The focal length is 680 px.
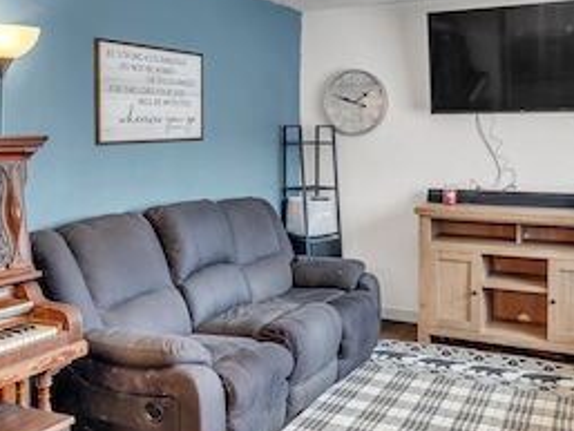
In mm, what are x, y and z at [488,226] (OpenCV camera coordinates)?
(1367, 61, 4695)

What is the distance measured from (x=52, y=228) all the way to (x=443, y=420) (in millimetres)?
2030

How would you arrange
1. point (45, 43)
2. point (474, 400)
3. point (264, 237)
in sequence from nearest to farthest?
point (45, 43) → point (474, 400) → point (264, 237)

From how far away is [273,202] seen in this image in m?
5.03

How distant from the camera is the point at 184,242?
11.6ft

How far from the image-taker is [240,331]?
3.33 meters

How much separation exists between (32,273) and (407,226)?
10.5ft

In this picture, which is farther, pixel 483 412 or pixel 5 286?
pixel 483 412

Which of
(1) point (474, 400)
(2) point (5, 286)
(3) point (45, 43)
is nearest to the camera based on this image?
(2) point (5, 286)

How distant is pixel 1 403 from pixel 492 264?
3.29 metres

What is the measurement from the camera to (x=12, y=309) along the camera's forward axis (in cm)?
232

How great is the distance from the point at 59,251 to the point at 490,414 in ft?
7.16

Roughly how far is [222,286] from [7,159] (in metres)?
1.59

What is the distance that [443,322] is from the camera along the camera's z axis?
454 centimetres

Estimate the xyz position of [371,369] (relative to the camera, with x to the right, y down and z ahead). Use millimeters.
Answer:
(487, 880, 4053)

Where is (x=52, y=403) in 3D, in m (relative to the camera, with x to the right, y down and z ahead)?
(-0.97, 0.76, 2.84)

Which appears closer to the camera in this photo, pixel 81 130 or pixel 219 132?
pixel 81 130

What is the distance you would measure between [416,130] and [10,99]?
9.79 feet

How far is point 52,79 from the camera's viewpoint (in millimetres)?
3019

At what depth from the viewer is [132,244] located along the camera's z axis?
10.6ft

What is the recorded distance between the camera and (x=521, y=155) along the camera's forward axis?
4.63m

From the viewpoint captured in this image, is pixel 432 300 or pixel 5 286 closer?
pixel 5 286

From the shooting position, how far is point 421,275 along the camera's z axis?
455cm
